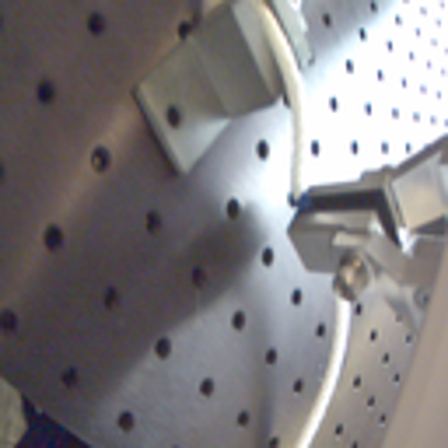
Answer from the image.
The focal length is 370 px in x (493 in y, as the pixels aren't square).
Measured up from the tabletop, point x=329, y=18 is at 0 mm.
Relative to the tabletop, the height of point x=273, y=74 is 29 mm.
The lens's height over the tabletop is 116 mm.
